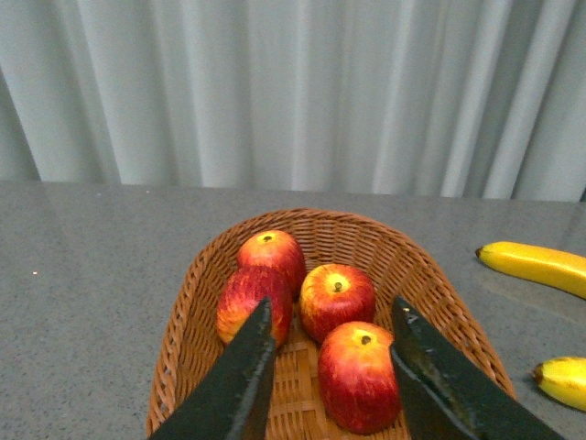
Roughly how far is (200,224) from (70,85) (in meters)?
0.344

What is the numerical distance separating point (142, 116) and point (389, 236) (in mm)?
464

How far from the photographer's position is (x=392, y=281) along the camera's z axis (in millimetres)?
388

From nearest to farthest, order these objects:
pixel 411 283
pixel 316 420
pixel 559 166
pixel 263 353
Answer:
1. pixel 263 353
2. pixel 316 420
3. pixel 411 283
4. pixel 559 166

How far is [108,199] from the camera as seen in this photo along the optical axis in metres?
0.616

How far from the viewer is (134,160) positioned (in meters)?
0.645

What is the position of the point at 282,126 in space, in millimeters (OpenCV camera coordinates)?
(-17, -168, 617)

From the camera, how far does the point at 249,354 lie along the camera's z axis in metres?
0.075

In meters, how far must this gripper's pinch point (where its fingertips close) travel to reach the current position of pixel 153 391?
0.187

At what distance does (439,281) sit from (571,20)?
46.1 centimetres

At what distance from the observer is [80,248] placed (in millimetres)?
489

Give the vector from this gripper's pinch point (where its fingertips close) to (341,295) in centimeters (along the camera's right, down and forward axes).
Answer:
(3.2, 3.8, 20.7)

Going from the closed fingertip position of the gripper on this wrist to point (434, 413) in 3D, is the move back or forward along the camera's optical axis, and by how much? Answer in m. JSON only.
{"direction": "back", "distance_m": 0.030}

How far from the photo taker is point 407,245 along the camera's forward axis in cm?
38.8

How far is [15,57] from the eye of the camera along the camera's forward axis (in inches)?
22.05

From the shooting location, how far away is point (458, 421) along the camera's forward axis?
6.4 cm

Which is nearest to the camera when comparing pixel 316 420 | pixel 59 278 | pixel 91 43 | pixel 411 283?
pixel 316 420

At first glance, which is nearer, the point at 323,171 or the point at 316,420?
the point at 316,420

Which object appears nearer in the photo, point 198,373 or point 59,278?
point 198,373

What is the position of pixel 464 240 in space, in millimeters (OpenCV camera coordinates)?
(245, 22, 518)

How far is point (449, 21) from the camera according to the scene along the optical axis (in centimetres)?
52.8

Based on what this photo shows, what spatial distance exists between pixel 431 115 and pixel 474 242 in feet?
0.732

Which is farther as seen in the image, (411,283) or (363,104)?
(363,104)

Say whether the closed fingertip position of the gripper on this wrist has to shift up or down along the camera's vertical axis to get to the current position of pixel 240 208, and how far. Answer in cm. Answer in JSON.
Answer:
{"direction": "up", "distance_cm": 4.8}

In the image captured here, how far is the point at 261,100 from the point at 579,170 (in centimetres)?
54.2

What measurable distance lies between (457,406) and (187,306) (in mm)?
269

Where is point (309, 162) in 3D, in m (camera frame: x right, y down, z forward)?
(0.030, -0.108, 0.631)
